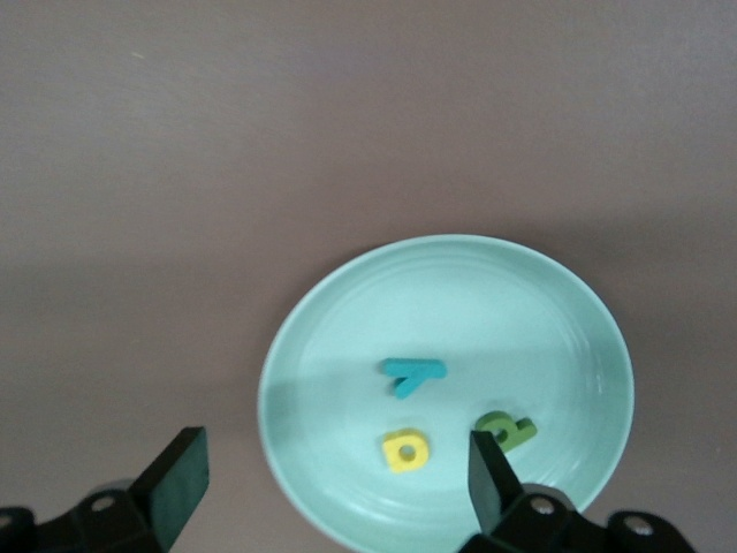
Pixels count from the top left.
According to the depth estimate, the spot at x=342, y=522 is 10.4 in from the camera.
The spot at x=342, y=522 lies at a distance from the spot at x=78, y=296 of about 8.0 in.
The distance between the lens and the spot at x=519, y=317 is 9.6 in.
